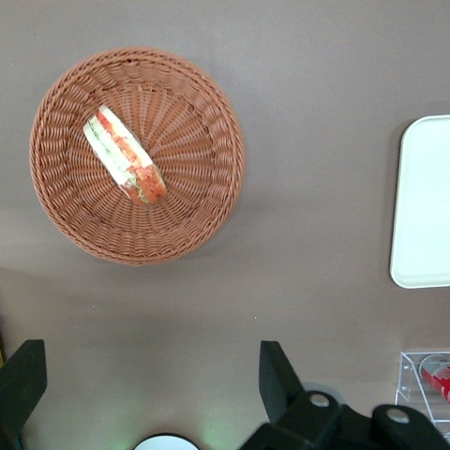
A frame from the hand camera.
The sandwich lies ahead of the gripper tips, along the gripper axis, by 304 mm.
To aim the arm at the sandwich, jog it 58 mm to the left and 94 mm up.
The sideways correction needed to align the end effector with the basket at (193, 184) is 31 mm to the right.
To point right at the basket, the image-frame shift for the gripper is up.
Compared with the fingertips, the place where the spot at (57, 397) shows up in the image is lower.
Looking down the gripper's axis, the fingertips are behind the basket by 395 mm.
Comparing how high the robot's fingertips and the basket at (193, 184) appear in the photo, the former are lower.
